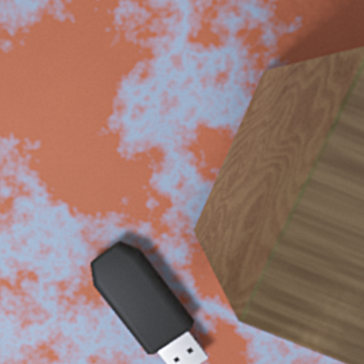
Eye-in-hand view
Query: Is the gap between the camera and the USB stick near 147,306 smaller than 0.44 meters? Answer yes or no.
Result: yes
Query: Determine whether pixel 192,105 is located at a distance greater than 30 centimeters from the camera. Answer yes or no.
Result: no
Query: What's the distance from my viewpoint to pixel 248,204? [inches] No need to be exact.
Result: 5 inches
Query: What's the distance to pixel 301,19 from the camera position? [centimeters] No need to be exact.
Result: 18 centimeters
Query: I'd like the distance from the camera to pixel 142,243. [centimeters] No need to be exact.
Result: 18 centimeters
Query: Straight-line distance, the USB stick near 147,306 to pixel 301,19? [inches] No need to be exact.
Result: 4 inches
